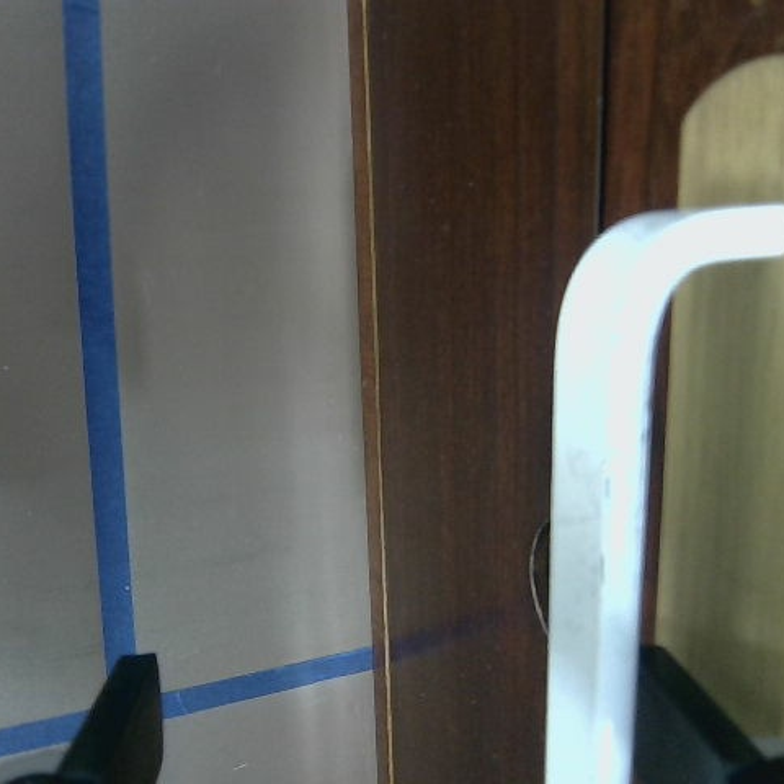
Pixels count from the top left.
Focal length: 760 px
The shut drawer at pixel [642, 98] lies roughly 12.2 centimeters from the fingertips.
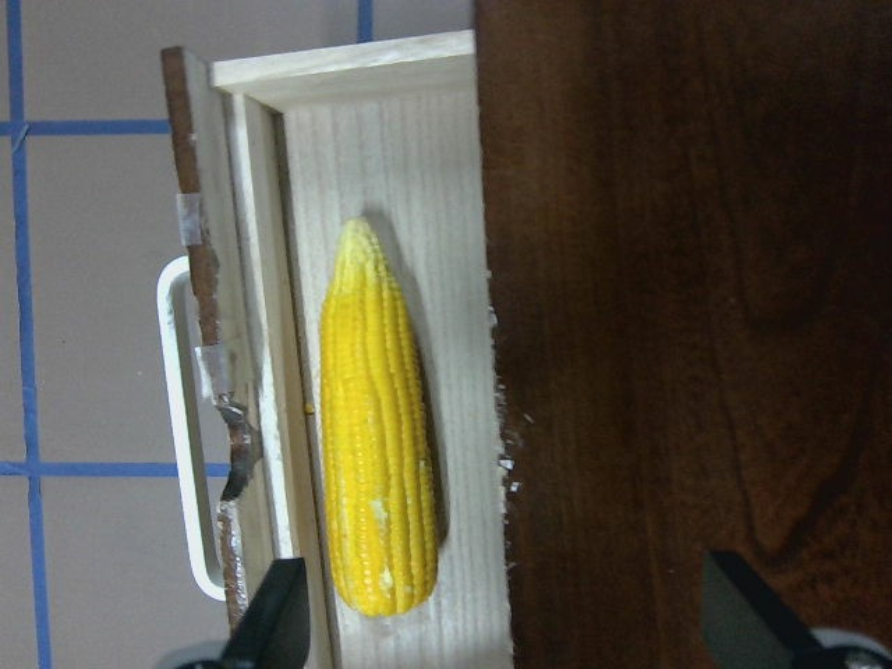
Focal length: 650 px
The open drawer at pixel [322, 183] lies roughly 23.0 centimeters from the fingertips.
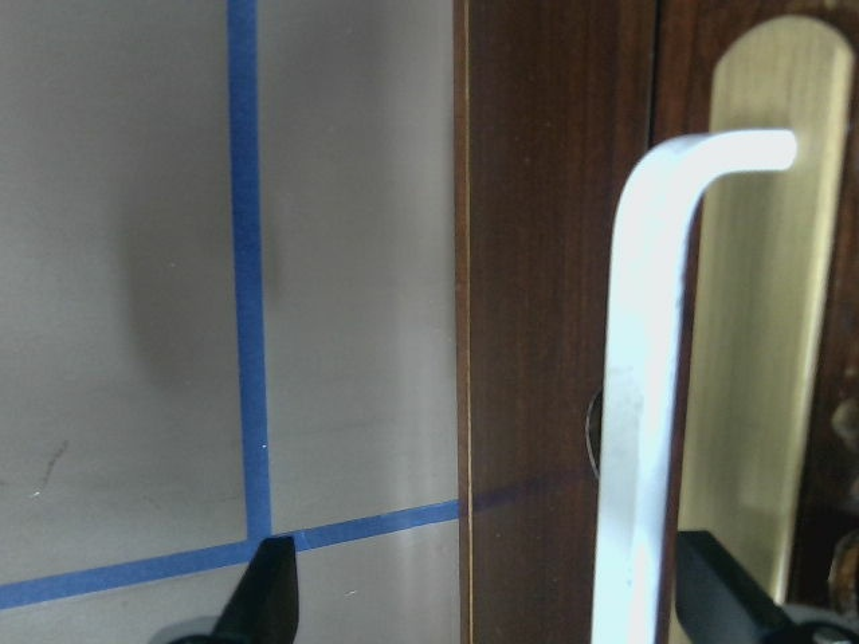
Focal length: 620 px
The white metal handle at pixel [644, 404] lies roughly 6.5 centimeters from the fingertips.
